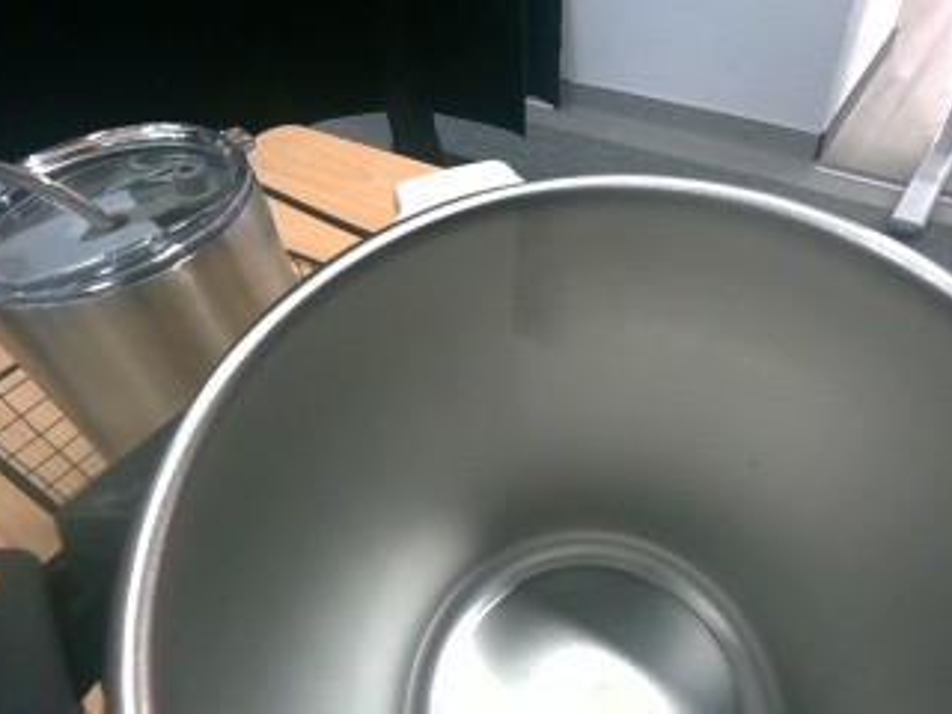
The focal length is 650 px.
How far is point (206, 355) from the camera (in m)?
0.199
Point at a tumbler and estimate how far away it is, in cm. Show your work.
Position in the image: (117, 281)
Opposite edges: (18, 358), (236, 147)
Apparent span = √((236 − 18)² + (358 − 147)²) = 303 px
Real span ≈ 8.5 cm
Distance = focal length × real span / apparent span = 650 × 8.5 / 303 = 18.2 cm
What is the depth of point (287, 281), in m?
0.219
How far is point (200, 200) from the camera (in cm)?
18.5
